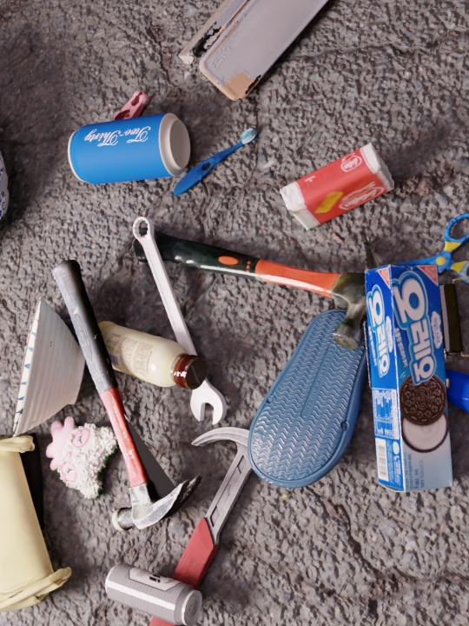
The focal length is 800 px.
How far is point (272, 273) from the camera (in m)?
0.93
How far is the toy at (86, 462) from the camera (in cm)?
100.4
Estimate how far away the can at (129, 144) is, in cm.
103.4
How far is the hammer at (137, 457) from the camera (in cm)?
93.5
